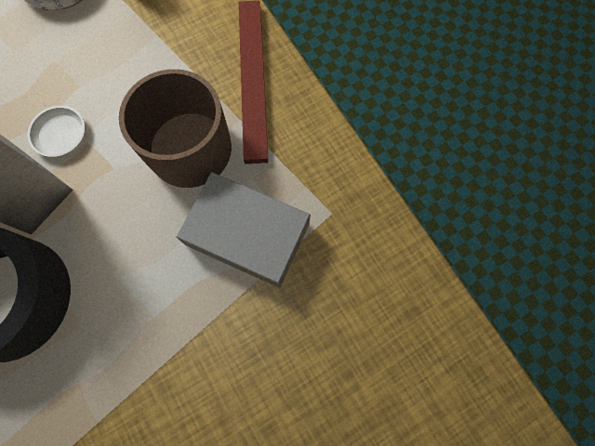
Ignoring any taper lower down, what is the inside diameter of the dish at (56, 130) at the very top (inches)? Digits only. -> 1.9
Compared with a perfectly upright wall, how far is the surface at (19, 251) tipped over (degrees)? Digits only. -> 90
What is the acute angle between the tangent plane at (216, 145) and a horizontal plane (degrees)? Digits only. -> 90
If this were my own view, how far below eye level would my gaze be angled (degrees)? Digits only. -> 74
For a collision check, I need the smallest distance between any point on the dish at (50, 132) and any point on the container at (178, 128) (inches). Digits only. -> 2.3
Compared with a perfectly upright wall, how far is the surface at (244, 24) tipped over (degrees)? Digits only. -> 90
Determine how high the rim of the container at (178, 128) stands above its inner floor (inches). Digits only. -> 2.5
